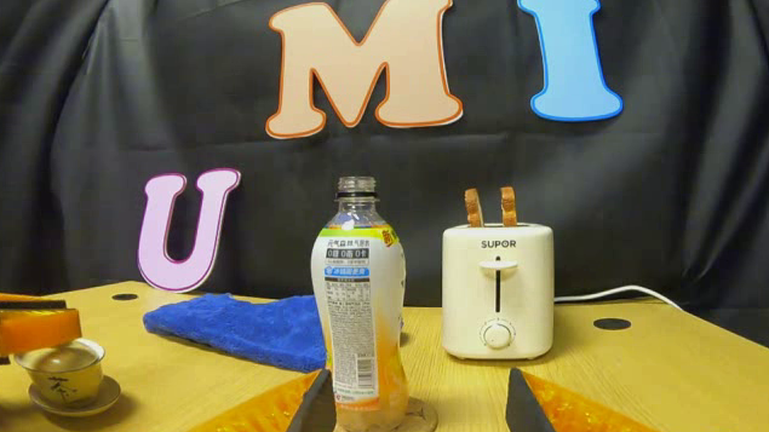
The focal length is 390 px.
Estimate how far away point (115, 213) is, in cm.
77.7
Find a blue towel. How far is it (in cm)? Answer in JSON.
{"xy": [264, 332], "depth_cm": 42.2}
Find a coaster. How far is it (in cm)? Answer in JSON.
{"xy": [420, 422], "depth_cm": 27.1}
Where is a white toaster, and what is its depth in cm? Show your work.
Location: (495, 293)
Edges: (442, 291), (554, 291)
Size in the image = 554 − 442 = 112 px
Real size ≈ 12.3 cm
Depth = focal length × real size / size in the image = 390 × 12.3 / 112 = 42.8 cm
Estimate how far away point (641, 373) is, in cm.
33.0
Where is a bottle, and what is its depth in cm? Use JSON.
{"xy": [356, 253], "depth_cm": 23.1}
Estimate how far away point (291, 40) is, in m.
0.701
